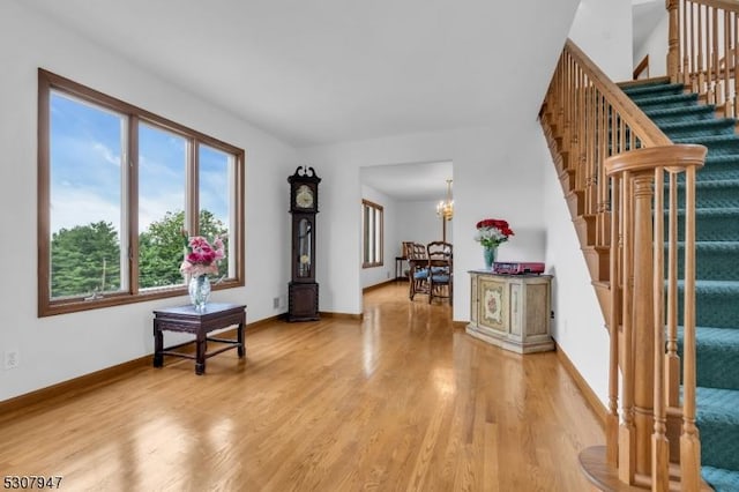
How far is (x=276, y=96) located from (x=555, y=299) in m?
3.50

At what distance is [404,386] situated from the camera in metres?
2.70

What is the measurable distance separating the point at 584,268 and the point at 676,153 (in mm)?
1779

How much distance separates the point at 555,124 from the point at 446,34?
1.66 metres

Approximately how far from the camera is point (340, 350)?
366 cm

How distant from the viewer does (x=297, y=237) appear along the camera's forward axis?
16.8 ft

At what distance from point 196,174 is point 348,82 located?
1866 mm

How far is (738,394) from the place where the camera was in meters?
1.41

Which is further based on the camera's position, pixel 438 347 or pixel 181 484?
pixel 438 347

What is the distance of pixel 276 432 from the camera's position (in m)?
2.01

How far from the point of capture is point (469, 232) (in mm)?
4703

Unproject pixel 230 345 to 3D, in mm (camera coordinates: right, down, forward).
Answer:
(-1425, 1023, 3729)

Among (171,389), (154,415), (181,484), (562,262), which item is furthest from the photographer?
(562,262)

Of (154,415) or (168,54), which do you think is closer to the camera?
(154,415)

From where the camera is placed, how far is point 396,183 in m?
8.11

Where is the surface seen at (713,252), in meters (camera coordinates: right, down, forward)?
(1.75, 0.03, 1.86)

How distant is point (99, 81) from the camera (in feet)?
9.36

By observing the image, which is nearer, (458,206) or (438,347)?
(438,347)

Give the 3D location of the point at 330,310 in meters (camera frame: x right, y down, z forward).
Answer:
(-0.57, 0.95, 5.38)

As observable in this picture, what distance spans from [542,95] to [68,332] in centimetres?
458

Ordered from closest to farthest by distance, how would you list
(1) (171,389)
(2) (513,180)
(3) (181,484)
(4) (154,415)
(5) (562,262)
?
1. (3) (181,484)
2. (4) (154,415)
3. (1) (171,389)
4. (5) (562,262)
5. (2) (513,180)

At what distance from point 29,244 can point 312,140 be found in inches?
136

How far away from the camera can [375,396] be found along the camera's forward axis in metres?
2.51
